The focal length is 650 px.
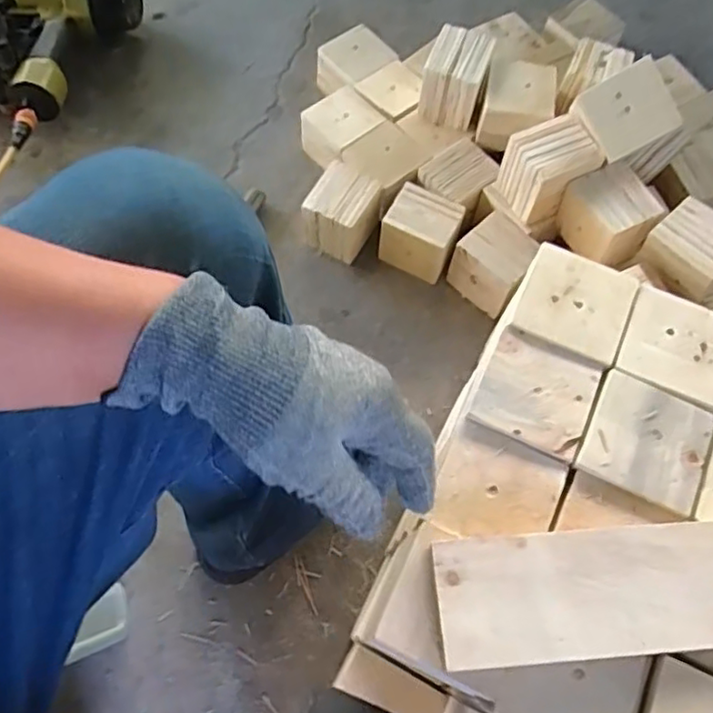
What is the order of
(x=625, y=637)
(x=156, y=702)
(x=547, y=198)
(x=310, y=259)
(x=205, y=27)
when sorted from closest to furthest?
(x=625, y=637), (x=156, y=702), (x=547, y=198), (x=310, y=259), (x=205, y=27)

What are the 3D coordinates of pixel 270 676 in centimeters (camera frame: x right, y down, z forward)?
(-9.3, 34.4, 69.7)

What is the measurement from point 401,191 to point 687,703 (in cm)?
64.8

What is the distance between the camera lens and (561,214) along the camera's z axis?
83.8 centimetres

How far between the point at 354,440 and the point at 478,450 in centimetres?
21.9

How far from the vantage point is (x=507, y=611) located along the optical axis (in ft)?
1.451

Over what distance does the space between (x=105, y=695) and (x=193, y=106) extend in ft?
2.755

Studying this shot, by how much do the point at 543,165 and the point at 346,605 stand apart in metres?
0.567

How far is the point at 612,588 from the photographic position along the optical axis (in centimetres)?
45.2

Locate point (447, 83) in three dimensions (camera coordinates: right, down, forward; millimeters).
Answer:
(124, -372, 882)

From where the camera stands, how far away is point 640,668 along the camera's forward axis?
17.48 inches

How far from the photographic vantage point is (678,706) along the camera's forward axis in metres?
0.436

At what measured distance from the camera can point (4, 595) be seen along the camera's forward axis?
13.00 inches

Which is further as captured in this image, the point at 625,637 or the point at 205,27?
the point at 205,27

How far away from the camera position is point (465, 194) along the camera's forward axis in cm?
87.4

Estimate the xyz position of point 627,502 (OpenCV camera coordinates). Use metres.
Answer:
(0.207, 0.111, 0.493)

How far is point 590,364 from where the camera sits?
53.8cm

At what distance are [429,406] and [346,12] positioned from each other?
0.761 meters

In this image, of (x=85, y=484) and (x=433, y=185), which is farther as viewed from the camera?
(x=433, y=185)

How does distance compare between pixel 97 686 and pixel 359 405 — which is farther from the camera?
pixel 97 686

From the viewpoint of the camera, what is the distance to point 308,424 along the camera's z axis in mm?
292

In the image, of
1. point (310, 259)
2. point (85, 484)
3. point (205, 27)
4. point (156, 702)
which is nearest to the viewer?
point (85, 484)

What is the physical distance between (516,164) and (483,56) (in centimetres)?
18.5
